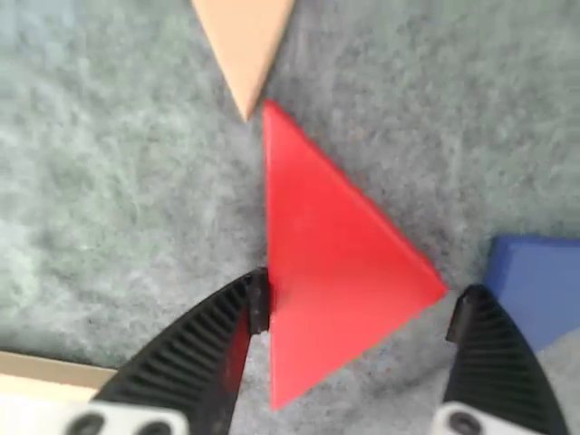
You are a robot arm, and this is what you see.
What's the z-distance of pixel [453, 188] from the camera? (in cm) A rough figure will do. 11
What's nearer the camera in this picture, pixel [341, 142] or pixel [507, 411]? pixel [507, 411]
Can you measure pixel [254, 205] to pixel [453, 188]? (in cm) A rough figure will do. 5
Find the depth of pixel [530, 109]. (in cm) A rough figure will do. 10
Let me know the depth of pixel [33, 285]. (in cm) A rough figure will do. 12
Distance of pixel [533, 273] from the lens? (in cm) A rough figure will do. 11
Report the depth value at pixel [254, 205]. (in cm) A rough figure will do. 11
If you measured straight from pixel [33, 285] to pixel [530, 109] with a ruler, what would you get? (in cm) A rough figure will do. 14
